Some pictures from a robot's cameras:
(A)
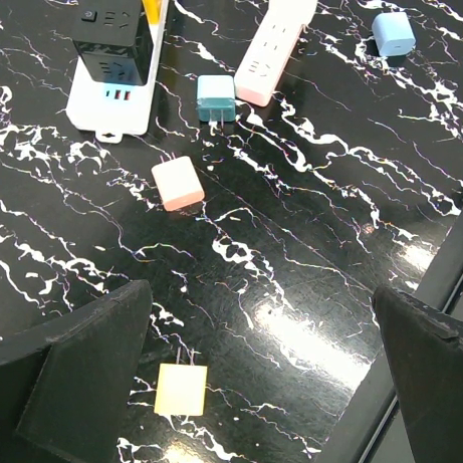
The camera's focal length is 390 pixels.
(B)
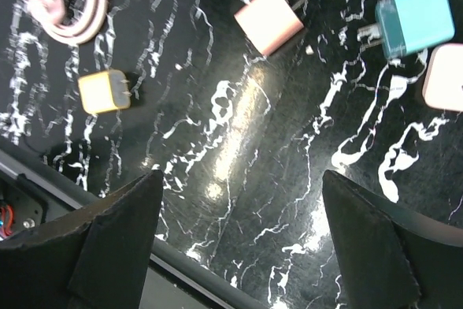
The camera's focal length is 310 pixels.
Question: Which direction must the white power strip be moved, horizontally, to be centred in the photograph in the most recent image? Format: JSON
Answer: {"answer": "left"}

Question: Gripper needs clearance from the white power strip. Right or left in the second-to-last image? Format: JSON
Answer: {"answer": "right"}

